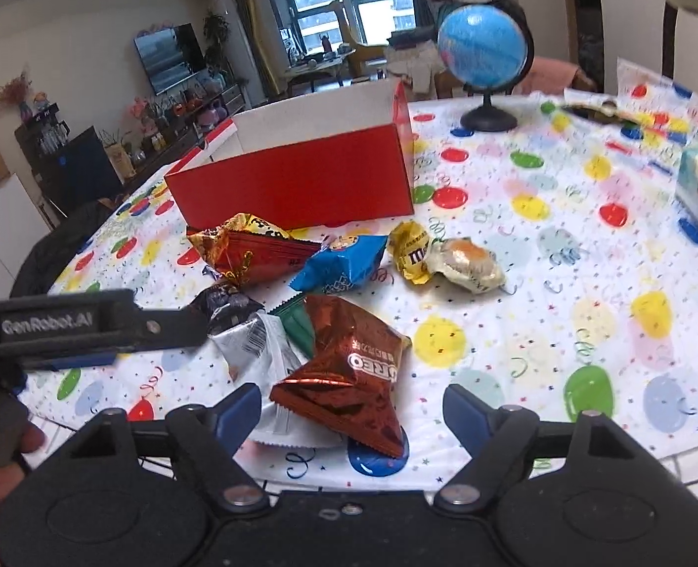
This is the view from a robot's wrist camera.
1. Which is further into the scene, the spot at pixel column 146, row 444 or the red-gold bag @ column 257, row 254?
I'd go with the red-gold bag @ column 257, row 254.
2. Which is further into the scene, the blue packet @ column 346, row 263 or the blue globe @ column 485, row 51?
I'd go with the blue globe.
3. Which is further into the scene, the spot at pixel column 415, row 60 or the open red box @ column 302, row 184?
I'd go with the spot at pixel column 415, row 60.
4. Which is further into the scene, the brown Oreo packet @ column 351, row 367 or the yellow packet @ column 411, row 254?
I'd go with the yellow packet.
5. Which is further into the scene, the spot at pixel column 652, row 428 or the spot at pixel column 199, row 382?
I'd go with the spot at pixel column 199, row 382.
6. Which is further into the scene, the spot at pixel column 251, row 258 or the spot at pixel column 428, row 111?
I'd go with the spot at pixel column 428, row 111.
7. For the log: distance between the blue globe @ column 485, row 51 and the red-gold bag @ column 257, row 254 in cm?
Best guess: 41.2 cm.
8. What's the depth of the spot at pixel column 545, row 434 in this frame in cm?
Roughly 7.7 cm.
